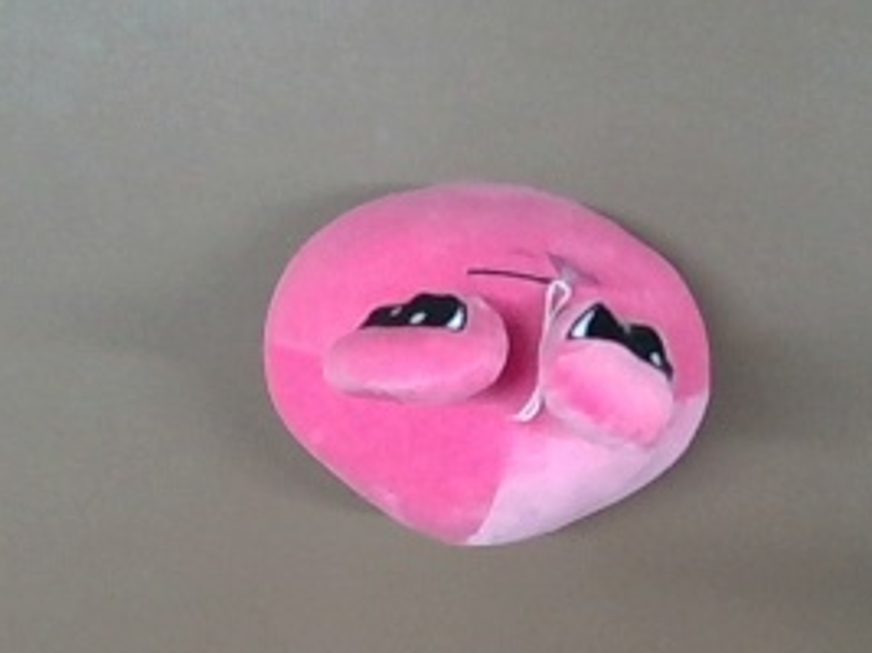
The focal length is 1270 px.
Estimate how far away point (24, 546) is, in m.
0.64
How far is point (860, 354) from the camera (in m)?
0.59
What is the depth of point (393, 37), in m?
0.56
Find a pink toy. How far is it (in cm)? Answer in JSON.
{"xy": [484, 354], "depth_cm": 42.1}
